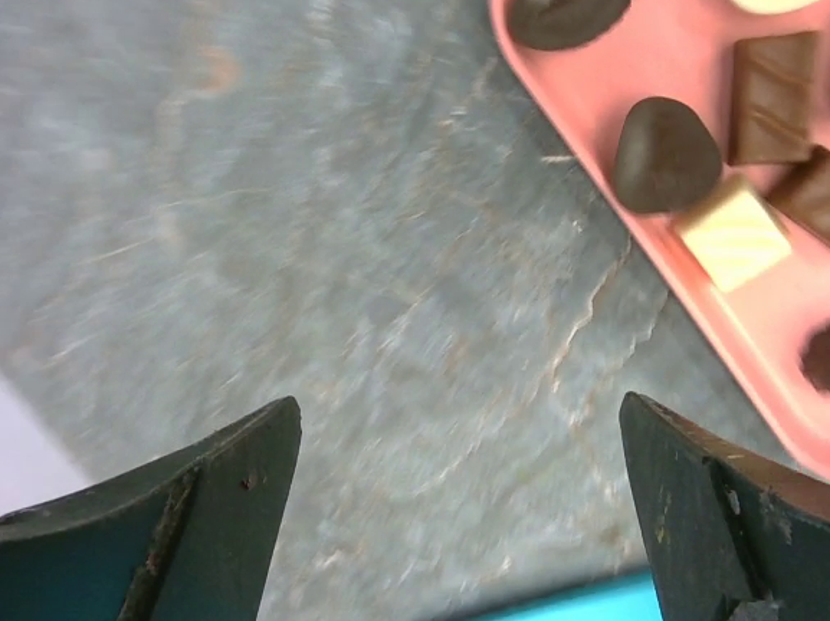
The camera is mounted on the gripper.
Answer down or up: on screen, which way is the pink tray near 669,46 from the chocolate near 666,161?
up
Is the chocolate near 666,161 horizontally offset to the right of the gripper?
Yes
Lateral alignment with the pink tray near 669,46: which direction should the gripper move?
right
